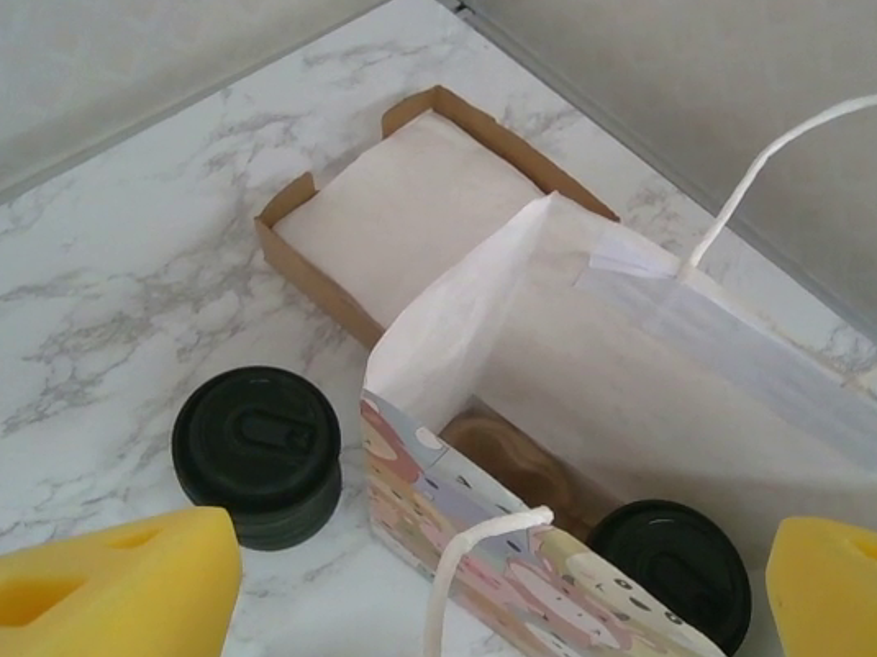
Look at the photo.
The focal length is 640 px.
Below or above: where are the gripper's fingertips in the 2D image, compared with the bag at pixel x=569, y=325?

Below

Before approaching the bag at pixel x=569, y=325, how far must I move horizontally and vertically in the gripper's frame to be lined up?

Right 0.029 m / down 0.071 m

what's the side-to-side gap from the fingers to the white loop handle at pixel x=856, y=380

Right 0.130 m

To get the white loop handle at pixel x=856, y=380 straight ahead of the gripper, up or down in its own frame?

Down

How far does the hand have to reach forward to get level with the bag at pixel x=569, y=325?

0.207 m

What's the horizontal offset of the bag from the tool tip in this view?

Right 0.029 m

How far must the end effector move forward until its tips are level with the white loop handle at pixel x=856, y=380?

0.135 m

